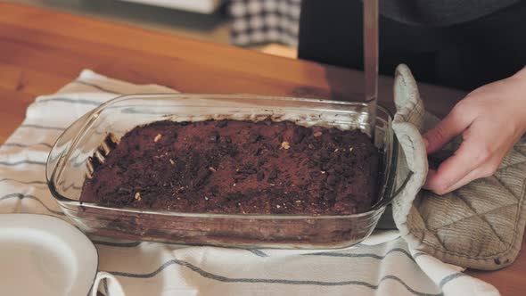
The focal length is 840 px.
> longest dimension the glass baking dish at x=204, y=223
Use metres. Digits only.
0.318
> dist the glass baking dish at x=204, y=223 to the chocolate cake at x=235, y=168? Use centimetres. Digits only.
6.9
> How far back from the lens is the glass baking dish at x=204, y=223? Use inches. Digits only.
28.6
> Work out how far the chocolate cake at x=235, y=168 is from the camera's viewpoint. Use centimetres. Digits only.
77.1
